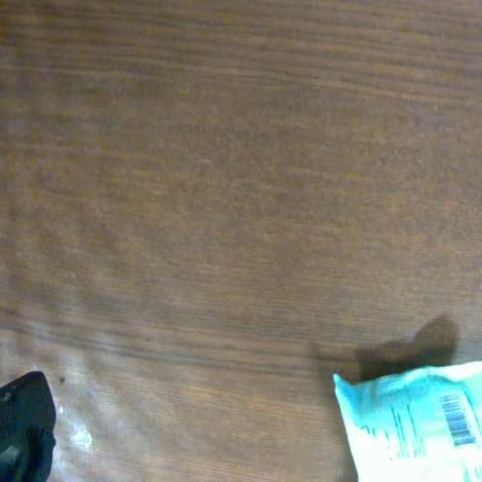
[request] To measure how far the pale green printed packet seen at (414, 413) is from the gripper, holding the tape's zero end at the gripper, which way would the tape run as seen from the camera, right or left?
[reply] Right.
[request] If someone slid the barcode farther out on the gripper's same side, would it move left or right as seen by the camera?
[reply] Right.
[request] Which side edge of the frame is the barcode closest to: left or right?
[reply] Right.
